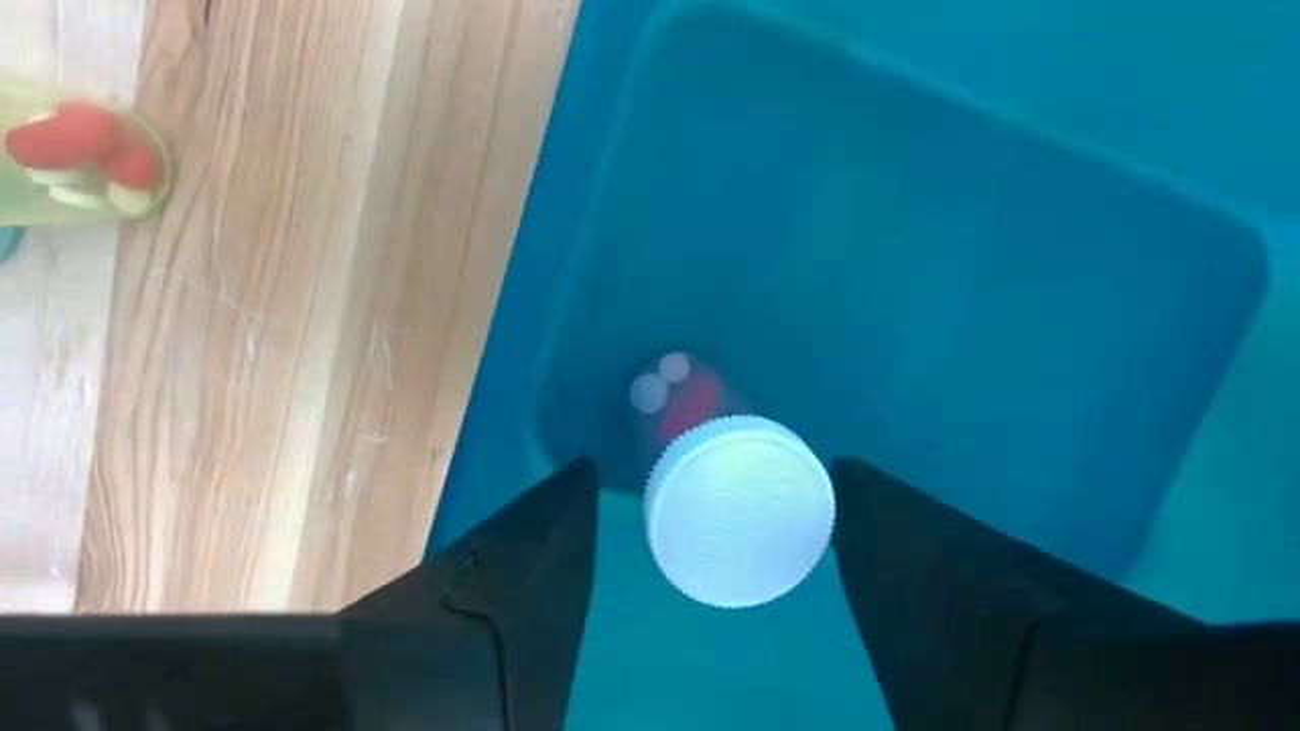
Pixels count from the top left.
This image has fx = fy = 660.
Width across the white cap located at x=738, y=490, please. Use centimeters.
Roughly 2.5 centimetres.

